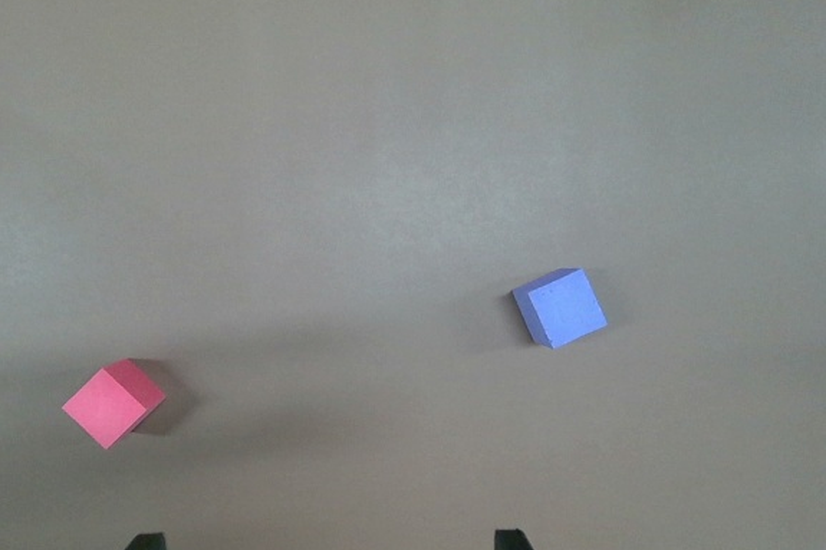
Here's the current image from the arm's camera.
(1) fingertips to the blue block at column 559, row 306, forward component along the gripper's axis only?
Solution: roughly 0.371 m
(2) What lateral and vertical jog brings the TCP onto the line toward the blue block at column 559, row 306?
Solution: right: 0.195 m and up: 0.046 m
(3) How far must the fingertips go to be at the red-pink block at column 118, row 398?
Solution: roughly 0.442 m
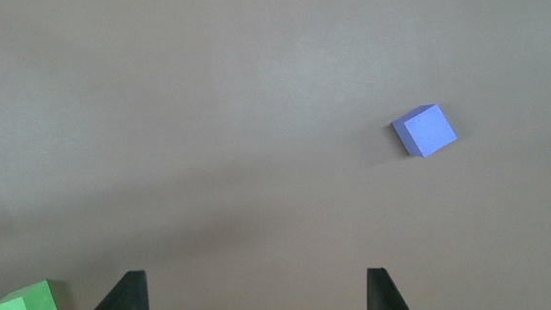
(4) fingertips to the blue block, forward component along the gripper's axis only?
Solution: roughly 0.388 m
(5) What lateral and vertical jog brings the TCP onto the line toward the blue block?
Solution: right: 0.220 m and up: 0.028 m
